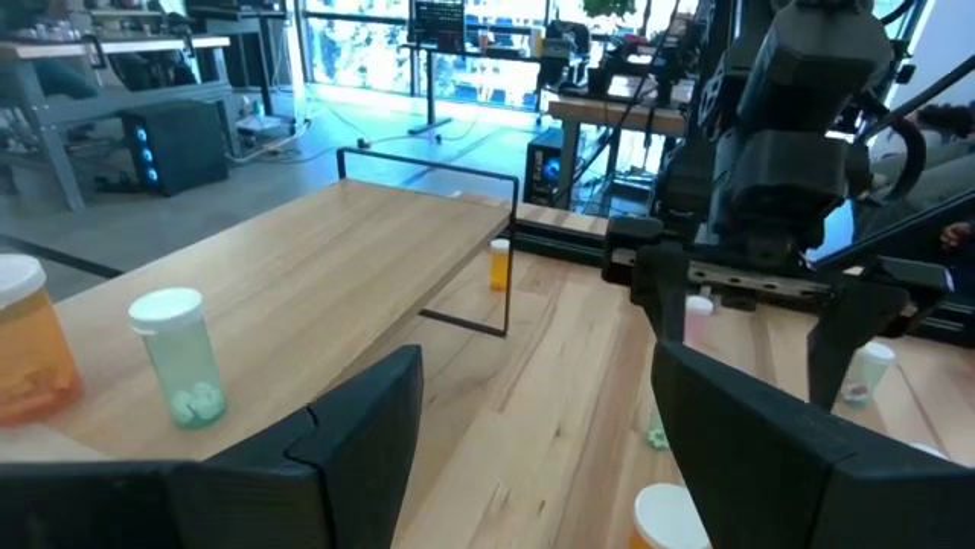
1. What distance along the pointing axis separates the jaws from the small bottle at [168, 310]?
9.6 cm
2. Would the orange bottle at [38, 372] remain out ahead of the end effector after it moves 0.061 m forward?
yes
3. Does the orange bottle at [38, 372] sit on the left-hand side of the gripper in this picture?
yes
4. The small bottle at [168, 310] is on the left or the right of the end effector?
left
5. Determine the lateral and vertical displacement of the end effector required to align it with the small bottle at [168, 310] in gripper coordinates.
15.0 cm to the left and 2.9 cm down
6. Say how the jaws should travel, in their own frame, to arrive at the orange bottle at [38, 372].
21.7 cm to the left, 6.1 cm down and 9.7 cm forward
